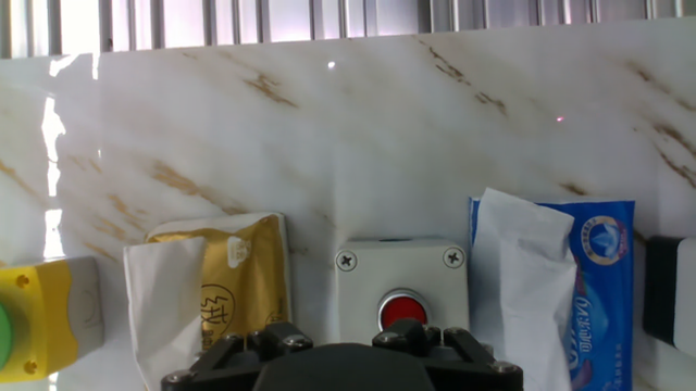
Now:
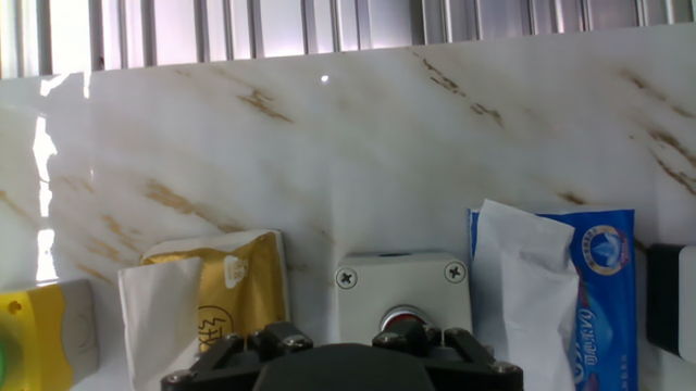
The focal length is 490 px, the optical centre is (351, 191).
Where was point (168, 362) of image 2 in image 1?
[170, 338]
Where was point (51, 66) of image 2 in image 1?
[61, 47]
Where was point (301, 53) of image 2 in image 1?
[308, 39]
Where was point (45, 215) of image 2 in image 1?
[53, 194]
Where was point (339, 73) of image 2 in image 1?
[346, 59]
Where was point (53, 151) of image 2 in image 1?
[62, 131]
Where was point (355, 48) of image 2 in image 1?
[361, 34]
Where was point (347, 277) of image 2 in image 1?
[347, 260]
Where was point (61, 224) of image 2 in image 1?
[68, 202]
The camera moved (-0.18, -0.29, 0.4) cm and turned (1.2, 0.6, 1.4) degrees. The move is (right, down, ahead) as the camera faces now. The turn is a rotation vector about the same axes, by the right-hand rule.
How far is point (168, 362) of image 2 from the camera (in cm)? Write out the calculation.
In image 1: (170, 338)
Lens distortion: small
Corrected for the turn = (170, 338) rotated by (-1.2, -0.6, -1.4) degrees = (167, 354)
Disparity in y = 354 - 362 = -8 px, too small to triangulate
Depth ≈ 27.7 cm
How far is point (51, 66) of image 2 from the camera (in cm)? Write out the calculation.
In image 1: (61, 47)
Lens distortion: small
Corrected for the turn = (61, 47) rotated by (-1.2, -0.6, -1.4) degrees = (52, 64)
Disparity in y = 64 - 66 = -2 px, too small to triangulate
Depth ≈ 37.0 cm
